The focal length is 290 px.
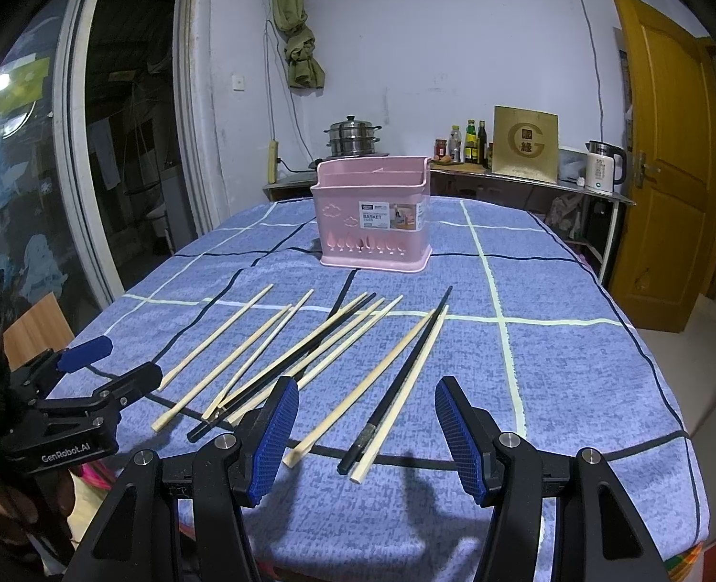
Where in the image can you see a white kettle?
(601,167)

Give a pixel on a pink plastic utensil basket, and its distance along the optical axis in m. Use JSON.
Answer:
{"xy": [374, 223], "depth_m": 0.357}

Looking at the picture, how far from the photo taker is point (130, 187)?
2.395 meters

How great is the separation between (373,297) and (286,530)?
24.5 centimetres

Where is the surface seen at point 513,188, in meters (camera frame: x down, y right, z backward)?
(-0.576, 0.846, -1.391)

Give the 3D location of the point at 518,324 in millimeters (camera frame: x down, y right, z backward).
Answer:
(31, 155, -253)

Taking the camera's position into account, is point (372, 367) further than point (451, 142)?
No

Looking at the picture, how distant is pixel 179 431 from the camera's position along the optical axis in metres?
0.177

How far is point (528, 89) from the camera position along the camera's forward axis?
1.132 m

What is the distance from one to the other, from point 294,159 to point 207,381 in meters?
1.674

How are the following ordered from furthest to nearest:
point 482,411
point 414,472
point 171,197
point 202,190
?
point 171,197 > point 202,190 > point 414,472 > point 482,411

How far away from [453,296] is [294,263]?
222 mm

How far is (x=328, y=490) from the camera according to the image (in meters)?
0.140

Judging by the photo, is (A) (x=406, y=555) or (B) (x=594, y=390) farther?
(B) (x=594, y=390)

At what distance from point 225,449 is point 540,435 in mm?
185

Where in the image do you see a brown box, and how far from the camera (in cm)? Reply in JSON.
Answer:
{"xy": [524, 146], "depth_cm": 97.6}

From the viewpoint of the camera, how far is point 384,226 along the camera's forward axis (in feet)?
1.162

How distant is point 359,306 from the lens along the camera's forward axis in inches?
12.10

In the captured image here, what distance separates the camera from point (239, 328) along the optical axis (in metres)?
0.293

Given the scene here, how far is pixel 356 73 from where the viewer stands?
1431 millimetres

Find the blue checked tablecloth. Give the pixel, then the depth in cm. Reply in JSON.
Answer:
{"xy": [581, 370], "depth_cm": 18.9}
